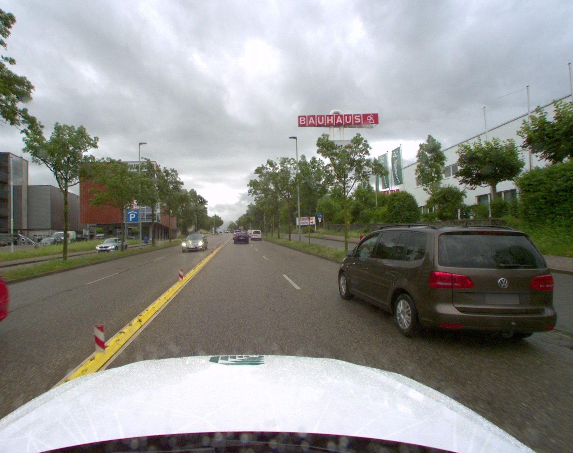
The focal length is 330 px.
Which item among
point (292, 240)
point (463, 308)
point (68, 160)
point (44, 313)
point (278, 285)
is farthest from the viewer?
point (292, 240)

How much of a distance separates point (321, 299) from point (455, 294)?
3.57m

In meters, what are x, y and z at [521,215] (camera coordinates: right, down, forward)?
(11.90, -0.55, 19.63)

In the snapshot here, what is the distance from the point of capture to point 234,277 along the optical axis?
10900 millimetres

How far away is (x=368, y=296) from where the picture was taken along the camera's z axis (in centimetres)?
631

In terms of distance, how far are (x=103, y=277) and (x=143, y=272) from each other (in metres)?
1.59

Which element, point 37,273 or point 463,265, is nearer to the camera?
point 463,265

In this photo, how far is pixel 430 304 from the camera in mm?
4558

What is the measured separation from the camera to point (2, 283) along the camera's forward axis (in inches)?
169

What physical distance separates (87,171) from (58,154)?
2.65 metres

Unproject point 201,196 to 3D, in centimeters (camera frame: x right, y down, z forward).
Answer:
(-1696, -576, 6368)

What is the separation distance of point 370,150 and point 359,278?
39.9 ft

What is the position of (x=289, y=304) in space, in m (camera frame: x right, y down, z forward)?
(0.01, 1.61, 7.05)

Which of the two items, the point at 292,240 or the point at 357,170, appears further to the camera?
the point at 292,240

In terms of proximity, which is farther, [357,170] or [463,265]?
[357,170]

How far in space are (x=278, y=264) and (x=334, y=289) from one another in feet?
21.1

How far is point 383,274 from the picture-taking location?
5795mm

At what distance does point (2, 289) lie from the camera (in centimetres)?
433

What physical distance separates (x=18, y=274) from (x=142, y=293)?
344cm

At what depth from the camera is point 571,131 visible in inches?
721

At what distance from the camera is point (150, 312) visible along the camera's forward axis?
19.2ft

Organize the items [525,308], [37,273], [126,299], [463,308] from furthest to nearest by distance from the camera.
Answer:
[126,299], [37,273], [463,308], [525,308]

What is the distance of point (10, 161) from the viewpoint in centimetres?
2278
